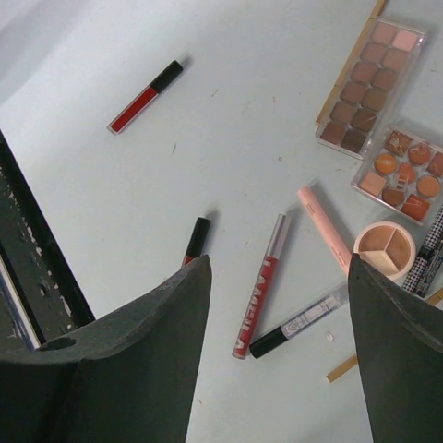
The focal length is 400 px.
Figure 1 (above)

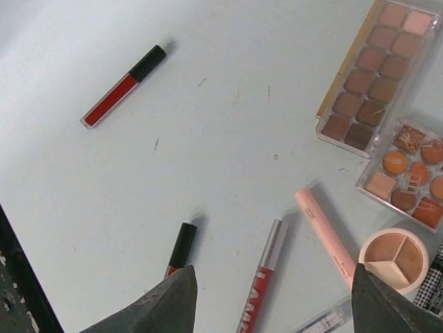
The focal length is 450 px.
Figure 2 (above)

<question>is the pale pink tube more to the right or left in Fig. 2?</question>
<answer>Right.</answer>
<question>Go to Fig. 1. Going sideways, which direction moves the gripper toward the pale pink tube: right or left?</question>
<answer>Right.</answer>
